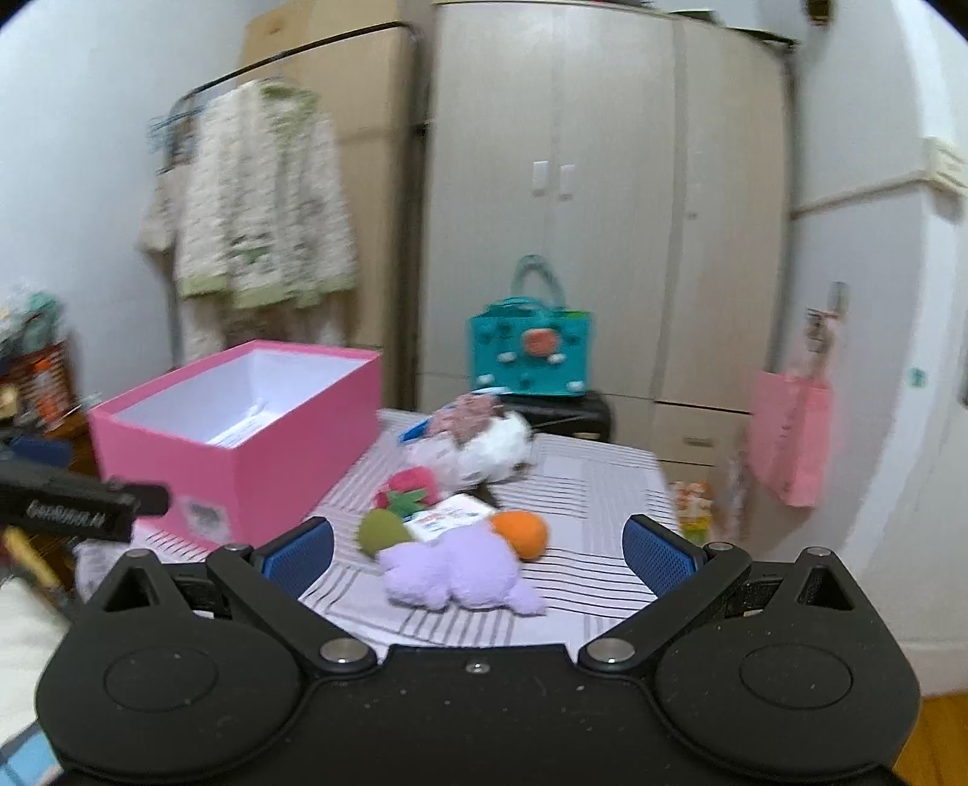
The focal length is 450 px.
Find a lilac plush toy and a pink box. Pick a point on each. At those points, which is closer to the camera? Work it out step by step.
Lilac plush toy: at (469, 566), depth: about 31.0 cm
Pink box: at (247, 407), depth: about 57.9 cm
Compare the depths: 31.0 < 57.9
Closer to the camera: lilac plush toy
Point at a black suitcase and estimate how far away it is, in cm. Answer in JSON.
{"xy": [582, 416], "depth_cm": 107.9}
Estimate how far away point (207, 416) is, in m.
0.492
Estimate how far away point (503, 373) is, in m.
1.117
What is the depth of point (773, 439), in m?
0.916
